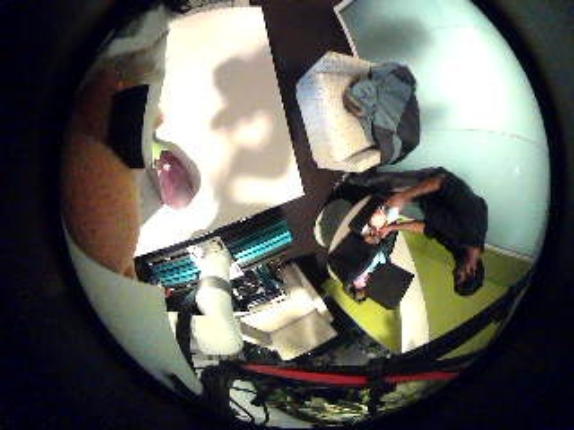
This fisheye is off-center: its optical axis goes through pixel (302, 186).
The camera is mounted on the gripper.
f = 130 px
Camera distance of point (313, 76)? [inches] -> about 30.5 in
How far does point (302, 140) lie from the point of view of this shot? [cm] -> about 124.7 cm
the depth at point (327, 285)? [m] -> about 1.663 m
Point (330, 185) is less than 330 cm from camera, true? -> yes
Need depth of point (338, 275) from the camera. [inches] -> about 31.9 in
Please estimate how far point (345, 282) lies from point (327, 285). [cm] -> about 132.8 cm
